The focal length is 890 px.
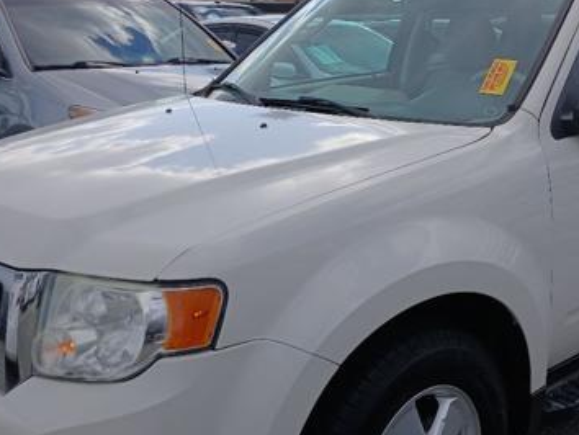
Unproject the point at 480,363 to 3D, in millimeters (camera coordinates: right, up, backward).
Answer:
(521, -401, -2410)

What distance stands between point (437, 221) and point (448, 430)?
583 mm

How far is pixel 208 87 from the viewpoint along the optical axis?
142 inches

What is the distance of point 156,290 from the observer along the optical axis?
1.93 metres

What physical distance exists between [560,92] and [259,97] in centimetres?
111

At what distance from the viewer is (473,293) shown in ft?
7.73

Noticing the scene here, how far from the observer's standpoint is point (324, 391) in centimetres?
208

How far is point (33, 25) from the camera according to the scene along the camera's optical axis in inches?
247

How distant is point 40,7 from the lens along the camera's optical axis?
644 centimetres

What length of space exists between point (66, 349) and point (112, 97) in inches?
150

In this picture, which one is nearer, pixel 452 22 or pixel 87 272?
pixel 87 272

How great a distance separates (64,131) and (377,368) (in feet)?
4.78

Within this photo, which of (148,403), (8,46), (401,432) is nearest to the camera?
(148,403)

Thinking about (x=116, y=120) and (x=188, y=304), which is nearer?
(x=188, y=304)

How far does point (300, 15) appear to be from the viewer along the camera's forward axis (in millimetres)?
3786

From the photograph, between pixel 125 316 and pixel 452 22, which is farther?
pixel 452 22

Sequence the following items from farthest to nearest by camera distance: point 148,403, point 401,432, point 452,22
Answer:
point 452,22 > point 401,432 > point 148,403

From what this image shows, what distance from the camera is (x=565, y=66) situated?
107 inches

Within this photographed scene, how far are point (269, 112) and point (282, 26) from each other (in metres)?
0.91

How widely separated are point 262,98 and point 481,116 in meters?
0.90

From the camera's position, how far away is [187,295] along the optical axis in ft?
6.29

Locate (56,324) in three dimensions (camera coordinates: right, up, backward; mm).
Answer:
(-503, -233, -1993)

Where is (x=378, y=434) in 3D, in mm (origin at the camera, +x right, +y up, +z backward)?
(216, -527, -2156)
